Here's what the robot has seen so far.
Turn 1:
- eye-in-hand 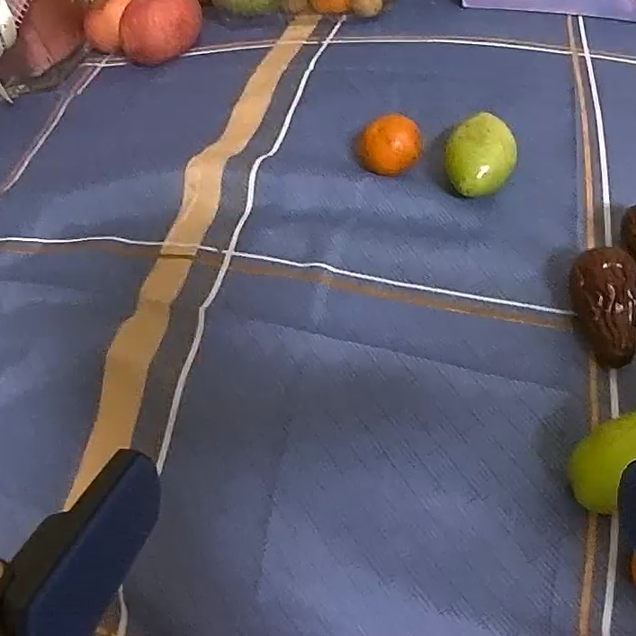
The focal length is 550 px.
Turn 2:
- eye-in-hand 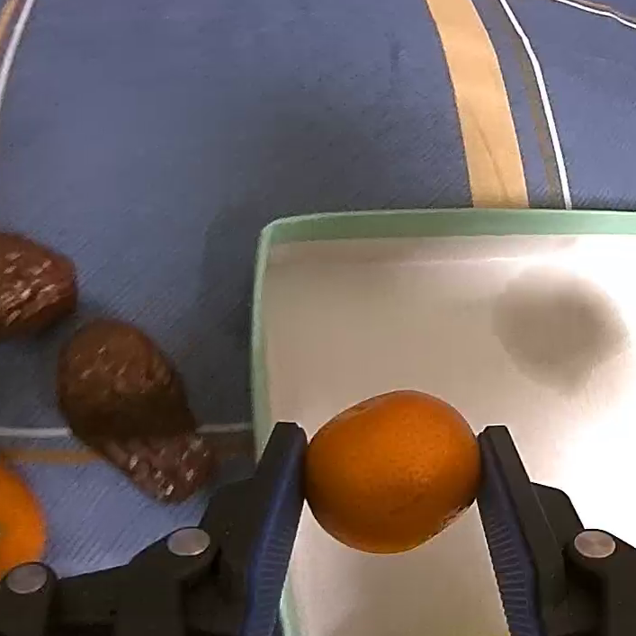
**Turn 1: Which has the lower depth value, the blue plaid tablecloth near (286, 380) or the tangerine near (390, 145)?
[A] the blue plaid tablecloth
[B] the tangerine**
A

